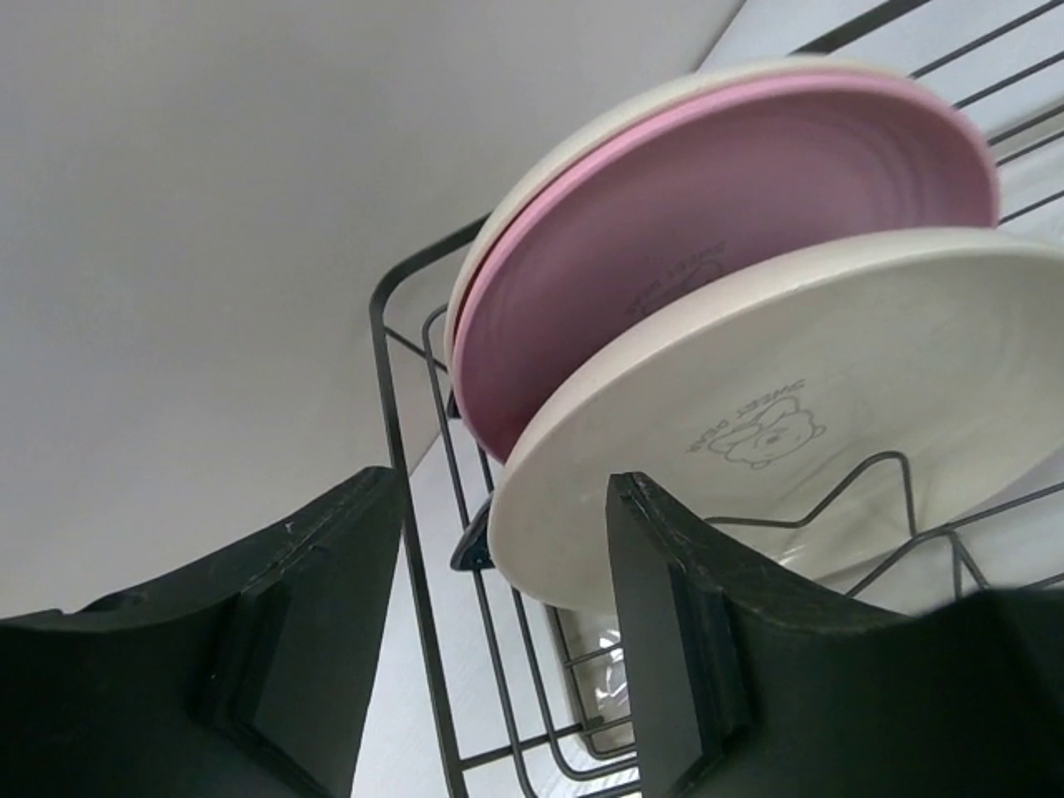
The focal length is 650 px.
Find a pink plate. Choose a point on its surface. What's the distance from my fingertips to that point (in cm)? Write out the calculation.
Where the fingertips would meet: at (502, 483), depth ≈ 14.9 cm
Pink plate: at (732, 216), depth ≈ 22.0 cm
Forward = object depth − fingertip depth = 22.0 − 14.9 = 7.1 cm
Right of the fingertips ≈ 7.6 cm
Down from the fingertips ≈ -8.2 cm
Total distance = √(forward² + right² + down²) = √(7.1² + 7.6² + (-8.2)²) = 13.2 cm
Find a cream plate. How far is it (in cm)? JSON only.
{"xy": [798, 416], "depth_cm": 21.9}
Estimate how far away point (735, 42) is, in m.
0.49
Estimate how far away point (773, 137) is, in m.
0.19
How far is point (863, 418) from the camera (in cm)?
22.7
